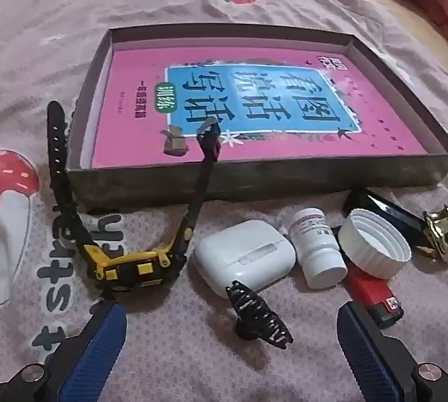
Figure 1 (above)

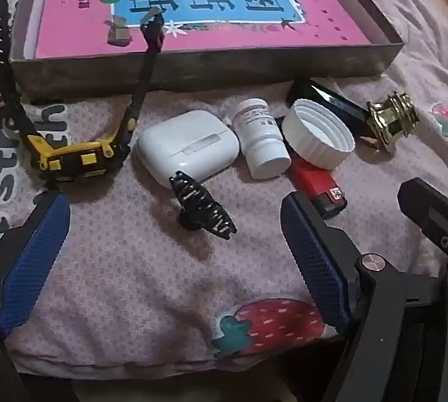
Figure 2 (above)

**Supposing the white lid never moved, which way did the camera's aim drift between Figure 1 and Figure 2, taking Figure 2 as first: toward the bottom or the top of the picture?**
the top

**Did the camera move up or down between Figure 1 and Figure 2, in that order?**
down

